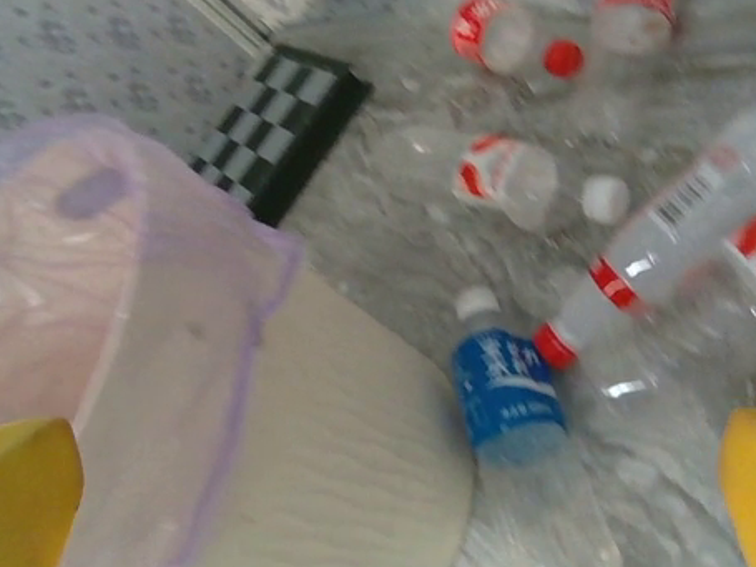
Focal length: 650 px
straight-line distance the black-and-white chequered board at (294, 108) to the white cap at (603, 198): 406 mm
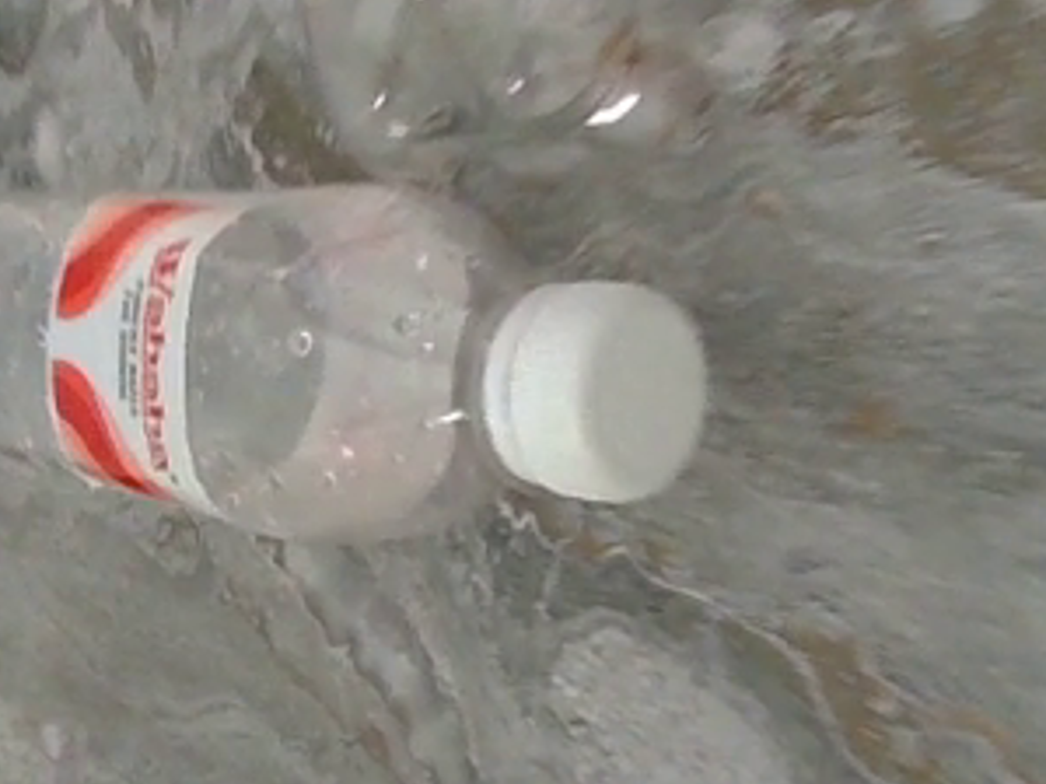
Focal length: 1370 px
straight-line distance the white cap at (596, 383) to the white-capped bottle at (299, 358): 57 mm
